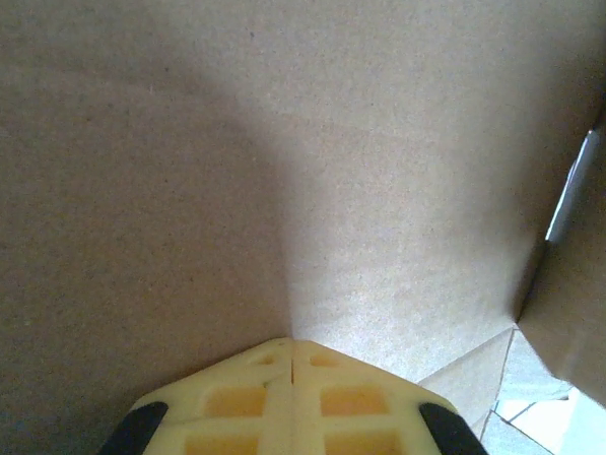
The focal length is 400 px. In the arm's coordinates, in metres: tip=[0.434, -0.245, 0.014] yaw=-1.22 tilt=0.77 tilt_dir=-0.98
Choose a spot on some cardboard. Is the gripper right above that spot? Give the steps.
Cardboard: pixel (219, 160)
Where the gripper would land: (278, 353)
Gap right in the image ≈ -0.015 m
Gap up in the image ≈ 0.048 m
Image right, in the arm's axes = (cos(yaw), sin(yaw)) = (cos(-1.22), sin(-1.22)) = (0.344, -0.939)
Image up, in the arm's axes = (-sin(yaw), cos(yaw)) = (0.939, 0.344)
Move = gap right × image right + gap up × image up = -0.015 × (0.344, -0.939) + 0.048 × (0.939, 0.344) = (0.040, 0.031) m
New position = tip + move = (0.434, -0.245) + (0.040, 0.031) = (0.474, -0.214) m
Distance to move = √(0.040² + 0.031²) = 0.051 m
Lined up (within 0.02 m)? 0.051 ≥ 0.02, so no
